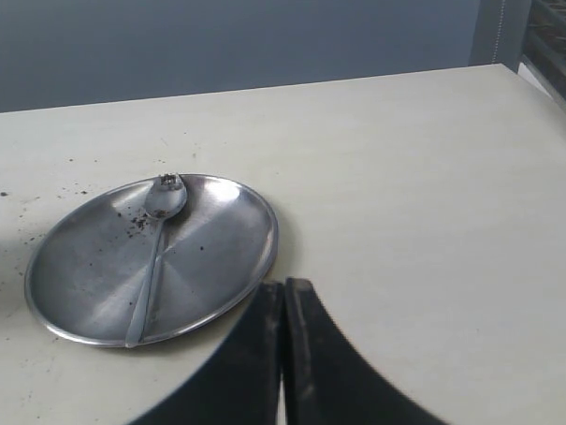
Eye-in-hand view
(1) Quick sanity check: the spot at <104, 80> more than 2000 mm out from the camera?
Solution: no
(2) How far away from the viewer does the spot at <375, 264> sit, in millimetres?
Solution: The camera is 378 mm from the spot at <375, 264>.
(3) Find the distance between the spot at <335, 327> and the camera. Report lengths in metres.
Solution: Estimated at 0.093 m.
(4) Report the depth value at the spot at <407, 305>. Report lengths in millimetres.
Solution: It's about 342 mm away.
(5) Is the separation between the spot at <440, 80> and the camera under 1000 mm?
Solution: yes
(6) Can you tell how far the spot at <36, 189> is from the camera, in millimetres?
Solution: I'd estimate 506 mm.
